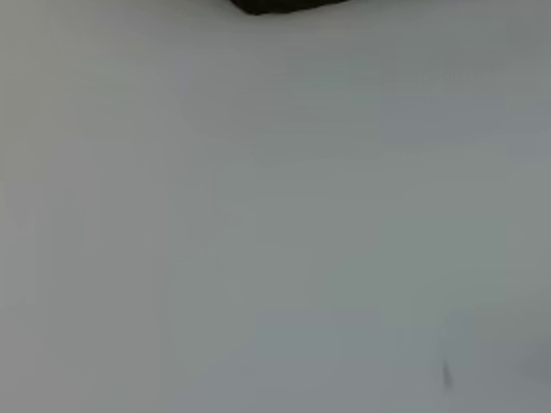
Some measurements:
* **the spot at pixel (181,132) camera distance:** 46.7 cm
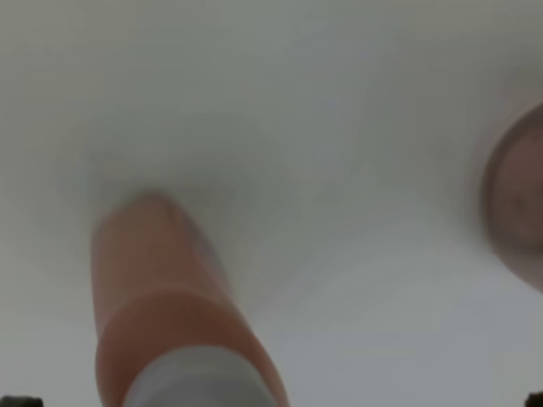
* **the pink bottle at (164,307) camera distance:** 13.7 cm
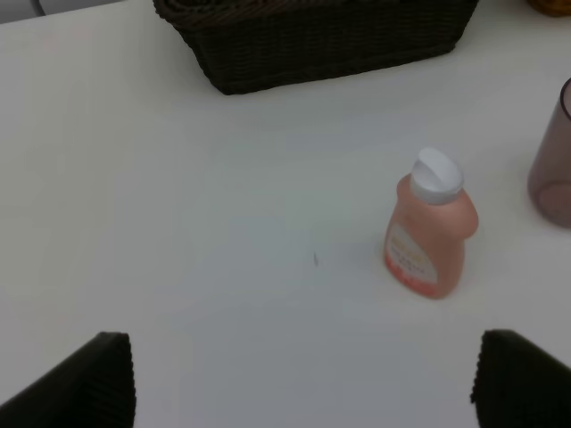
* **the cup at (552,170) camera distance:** 36.5 cm
